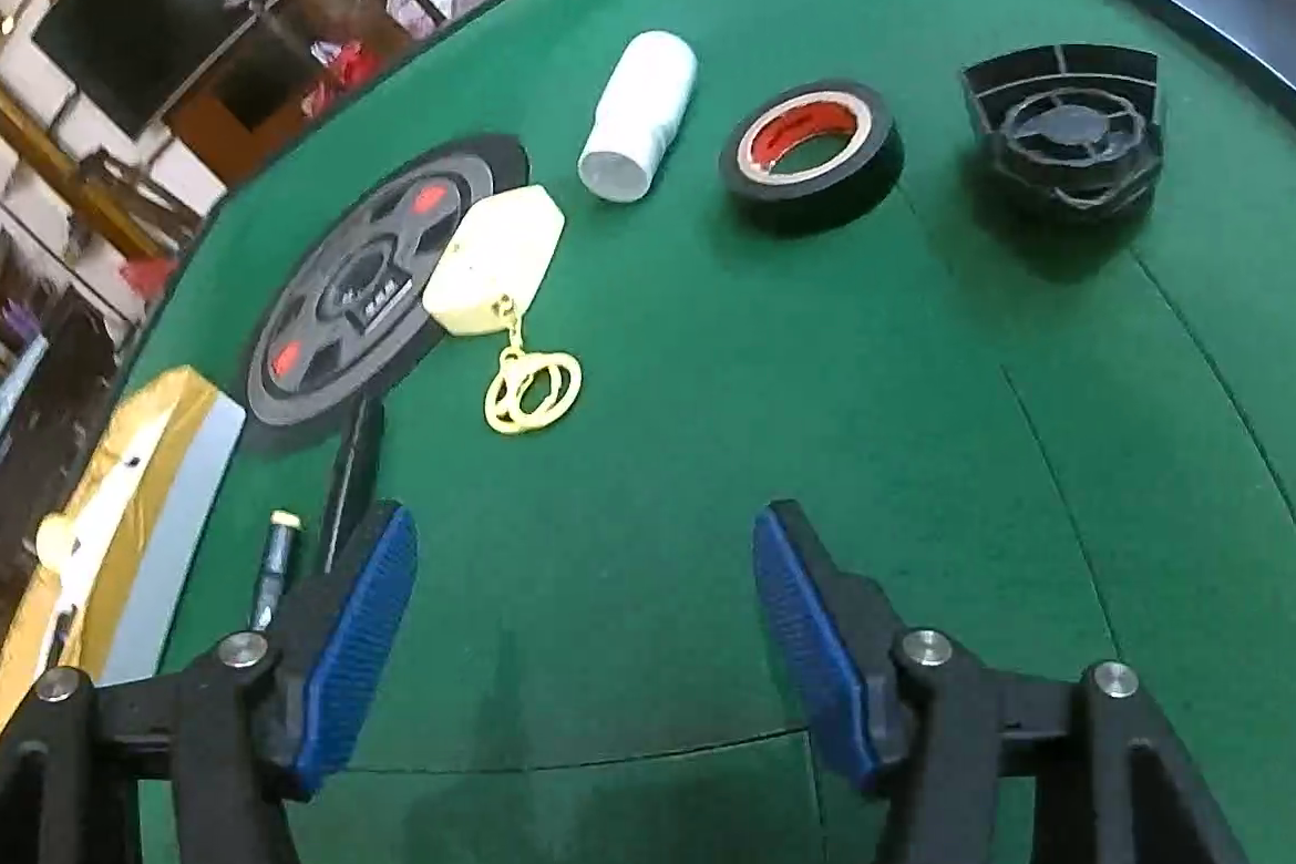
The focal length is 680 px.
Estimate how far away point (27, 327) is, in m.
2.50
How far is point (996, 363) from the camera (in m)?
0.14
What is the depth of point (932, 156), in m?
0.19
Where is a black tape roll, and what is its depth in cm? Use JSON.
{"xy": [789, 202], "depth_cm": 19.5}
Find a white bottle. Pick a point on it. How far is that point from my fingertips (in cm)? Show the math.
Where the fingertips would meet: pixel (592, 518), depth ≈ 12.9 cm
White bottle: pixel (647, 92), depth ≈ 25.5 cm
Forward = object depth − fingertip depth = 25.5 − 12.9 = 12.6 cm
Right of the fingertips ≈ 2.3 cm
Down from the fingertips ≈ -13.0 cm
Total distance = √(forward² + right² + down²) = √(12.6² + 2.3² + (-13.0)²) = 18.2 cm
